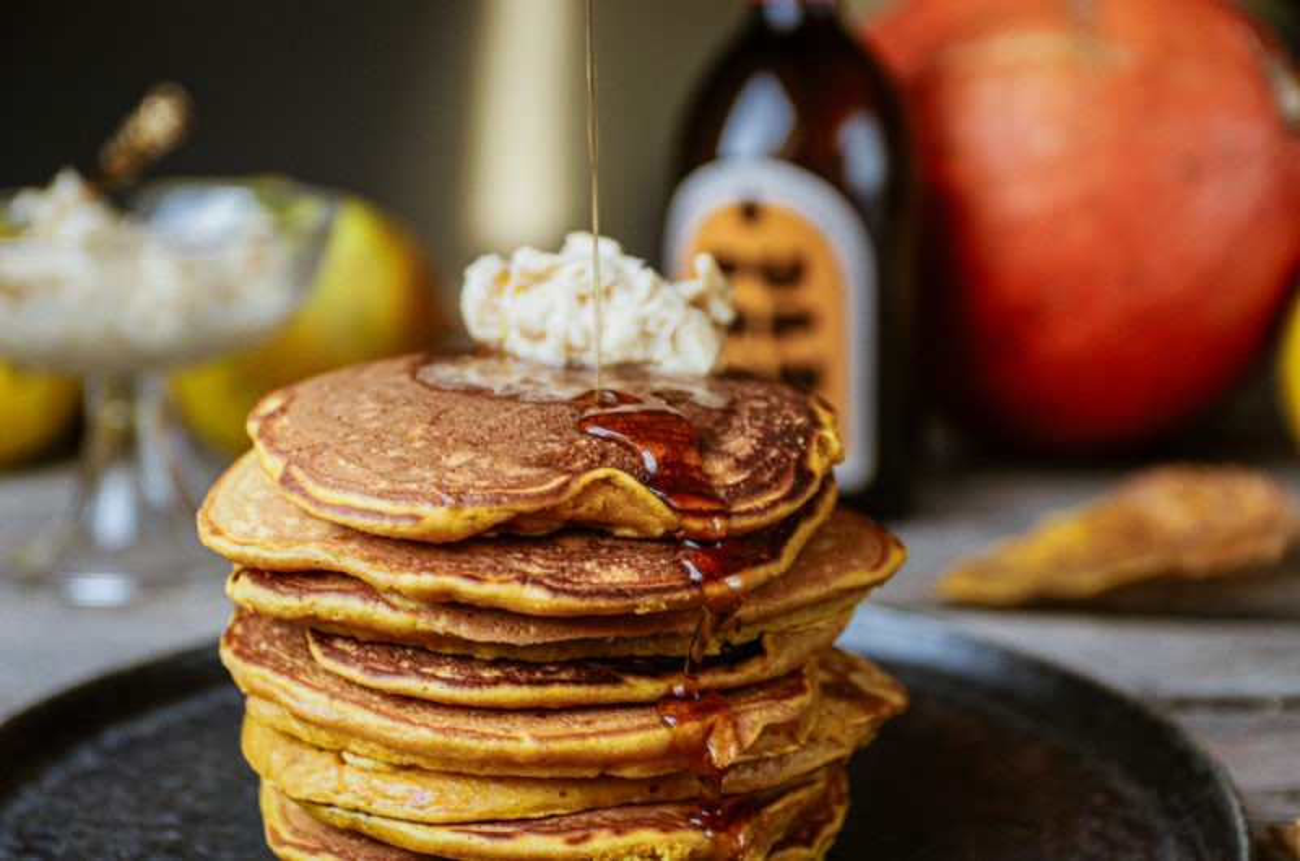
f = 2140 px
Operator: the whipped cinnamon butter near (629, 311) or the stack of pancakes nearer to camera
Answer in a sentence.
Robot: The stack of pancakes is closer to the camera.
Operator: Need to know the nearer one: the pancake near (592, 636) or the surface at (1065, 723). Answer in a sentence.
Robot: The pancake near (592, 636) is in front.
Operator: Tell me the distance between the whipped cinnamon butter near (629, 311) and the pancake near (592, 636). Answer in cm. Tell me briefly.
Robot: ~6.6cm
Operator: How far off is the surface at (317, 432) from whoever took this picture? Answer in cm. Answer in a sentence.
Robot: I'd estimate 34.1cm.
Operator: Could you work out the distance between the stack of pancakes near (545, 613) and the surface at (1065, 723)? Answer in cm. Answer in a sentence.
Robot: I'd say 12.9cm.
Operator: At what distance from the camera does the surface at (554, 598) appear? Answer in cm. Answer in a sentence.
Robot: It's 30.9cm away.
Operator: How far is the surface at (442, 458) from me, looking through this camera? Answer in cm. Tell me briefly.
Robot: 32.6cm.
